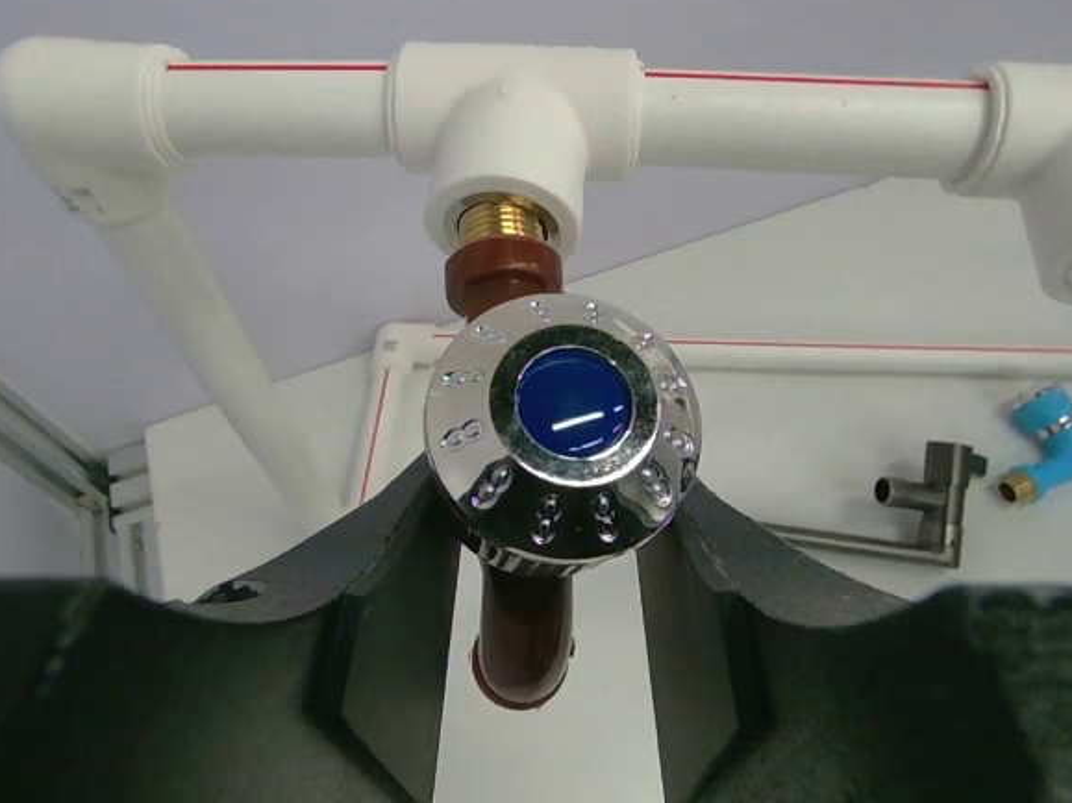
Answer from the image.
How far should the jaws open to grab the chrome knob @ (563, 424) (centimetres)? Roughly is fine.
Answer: 4cm
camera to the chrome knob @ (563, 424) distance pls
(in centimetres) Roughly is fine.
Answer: It's roughly 10cm from the lens.
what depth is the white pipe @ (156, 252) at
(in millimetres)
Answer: Around 236mm.
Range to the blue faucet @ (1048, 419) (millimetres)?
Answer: 547mm.
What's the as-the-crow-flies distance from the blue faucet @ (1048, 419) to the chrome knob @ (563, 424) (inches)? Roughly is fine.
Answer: approx 23in
